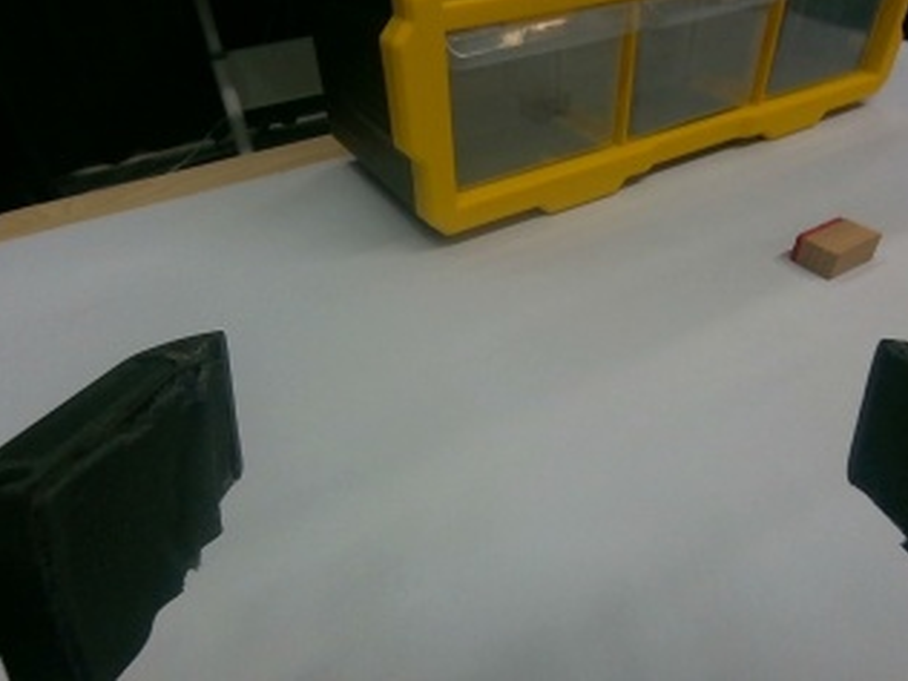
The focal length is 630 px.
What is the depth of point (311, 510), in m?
0.218
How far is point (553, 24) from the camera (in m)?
0.304
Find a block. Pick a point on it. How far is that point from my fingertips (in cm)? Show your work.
Where the fingertips would meet: at (539, 378), depth ≈ 11.4 cm
Block: at (837, 248), depth ≈ 30.3 cm
Forward = object depth − fingertip depth = 30.3 − 11.4 = 18.9 cm
Right of the fingertips ≈ 16.2 cm
Down from the fingertips ≈ -5.1 cm
Total distance = √(forward² + right² + down²) = √(18.9² + 16.2² + (-5.1)²) = 25.4 cm
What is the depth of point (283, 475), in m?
0.231
